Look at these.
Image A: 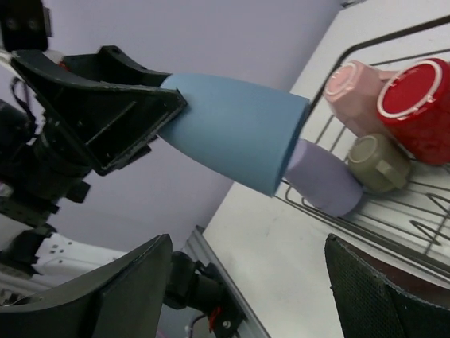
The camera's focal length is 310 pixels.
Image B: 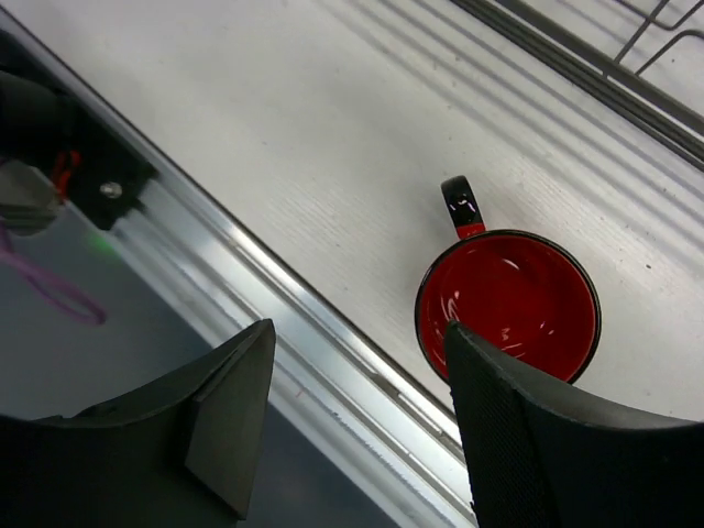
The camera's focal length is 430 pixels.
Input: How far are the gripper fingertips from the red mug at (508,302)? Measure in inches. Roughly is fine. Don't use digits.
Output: Seven inches.
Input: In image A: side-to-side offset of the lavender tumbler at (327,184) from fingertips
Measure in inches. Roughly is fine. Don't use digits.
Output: Right: four inches.
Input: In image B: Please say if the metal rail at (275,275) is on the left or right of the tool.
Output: Left.
